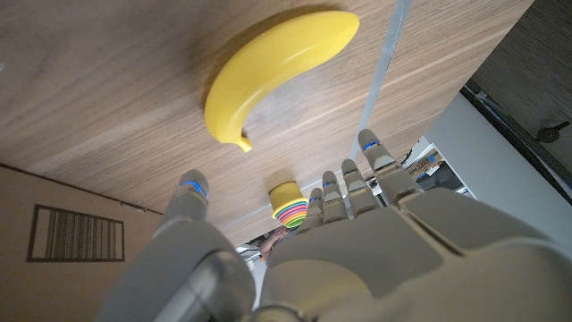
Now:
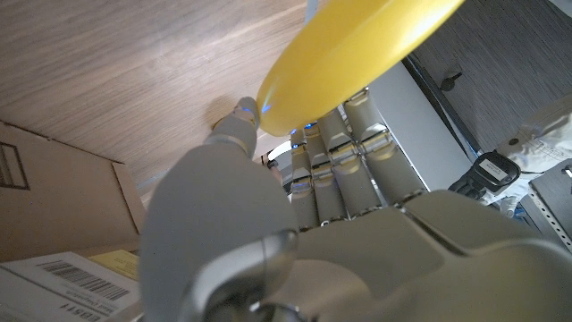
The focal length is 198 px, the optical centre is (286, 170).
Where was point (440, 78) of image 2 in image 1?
[534, 127]
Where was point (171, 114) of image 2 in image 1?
[235, 186]
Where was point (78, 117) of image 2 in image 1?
[167, 194]
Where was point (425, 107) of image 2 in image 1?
[515, 160]
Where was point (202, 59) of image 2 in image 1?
[266, 146]
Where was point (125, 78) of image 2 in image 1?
[205, 166]
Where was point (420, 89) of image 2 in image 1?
[505, 139]
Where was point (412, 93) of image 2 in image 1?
[494, 143]
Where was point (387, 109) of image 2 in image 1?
[460, 161]
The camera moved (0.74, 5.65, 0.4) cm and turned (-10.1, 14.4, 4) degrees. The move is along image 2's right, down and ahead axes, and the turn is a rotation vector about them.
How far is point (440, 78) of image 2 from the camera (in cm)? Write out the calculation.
Match in image 1: (534, 127)
Lens distortion: small, but non-square pixels can throw off triangulation
Depth by eye ≈ 154.3 cm
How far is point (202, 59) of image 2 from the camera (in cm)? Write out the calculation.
Match in image 1: (266, 146)
Lens distortion: small, but non-square pixels can throw off triangulation
Depth by eye ≈ 25.6 cm
